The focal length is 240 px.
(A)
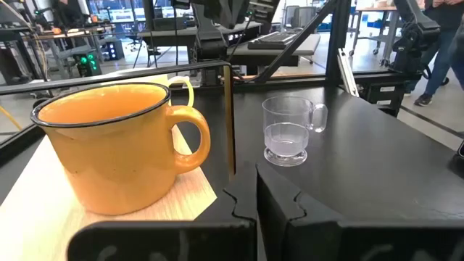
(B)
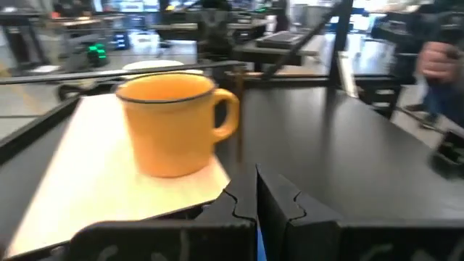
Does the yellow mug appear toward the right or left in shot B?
left
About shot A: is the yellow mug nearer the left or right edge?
left
